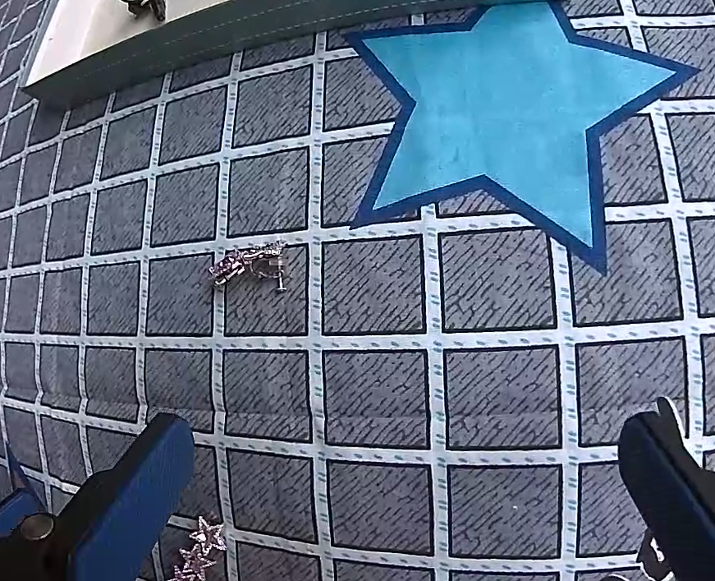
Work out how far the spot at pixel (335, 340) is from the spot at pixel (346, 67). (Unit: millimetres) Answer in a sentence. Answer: The 3D distance between the spot at pixel (335, 340) and the spot at pixel (346, 67) comes to 109 mm.
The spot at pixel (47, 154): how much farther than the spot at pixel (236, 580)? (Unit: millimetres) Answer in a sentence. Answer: The spot at pixel (47, 154) sits deeper in the scene than the spot at pixel (236, 580), by 80 mm.
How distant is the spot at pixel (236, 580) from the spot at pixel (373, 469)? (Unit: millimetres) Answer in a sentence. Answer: From the spot at pixel (373, 469) to the spot at pixel (236, 580) it is 81 mm.
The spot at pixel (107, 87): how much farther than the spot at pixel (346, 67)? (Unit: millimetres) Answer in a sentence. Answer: How much farther the spot at pixel (107, 87) is than the spot at pixel (346, 67) from the camera: 44 mm.
